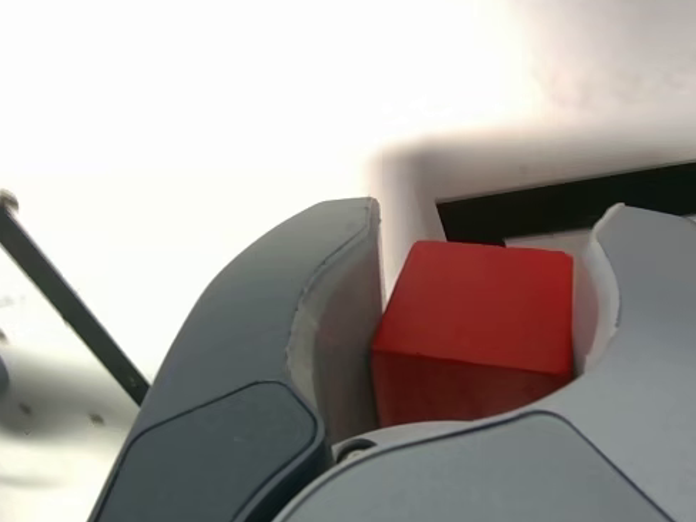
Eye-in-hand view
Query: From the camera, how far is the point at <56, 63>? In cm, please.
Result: 18.0
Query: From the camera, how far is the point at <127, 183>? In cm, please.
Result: 20.3
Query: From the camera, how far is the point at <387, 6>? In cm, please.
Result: 14.0
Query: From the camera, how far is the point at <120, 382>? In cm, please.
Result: 29.1
